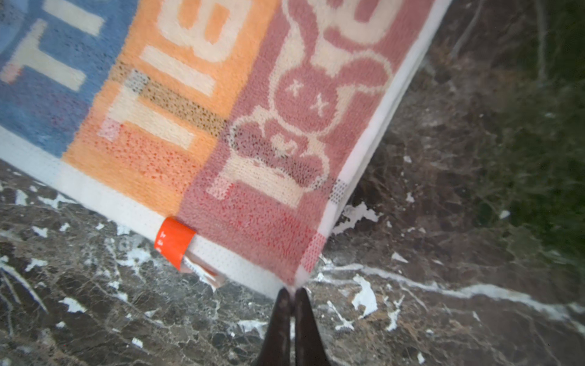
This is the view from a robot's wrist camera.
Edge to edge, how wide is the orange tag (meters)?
0.016
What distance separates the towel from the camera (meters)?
0.103
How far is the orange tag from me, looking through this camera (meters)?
0.104
